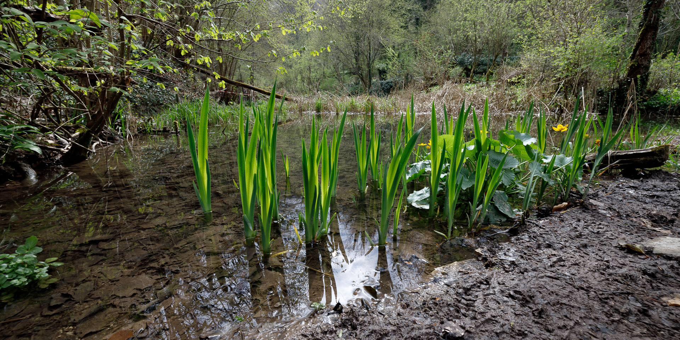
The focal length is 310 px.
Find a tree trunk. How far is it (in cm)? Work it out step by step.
Pixel: (96, 120)
Edge pixels: (68, 164), (123, 76)
Apparent size = sqrt((123 - 68)^2 + (164 - 76)^2) = 104 px
True size ≈ 122.2 cm
Depth = focal length * true size / apparent size = 310 * 122.2 / 104 = 364.2 cm
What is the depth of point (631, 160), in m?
2.69
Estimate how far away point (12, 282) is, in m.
1.58
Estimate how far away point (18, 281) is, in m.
1.58
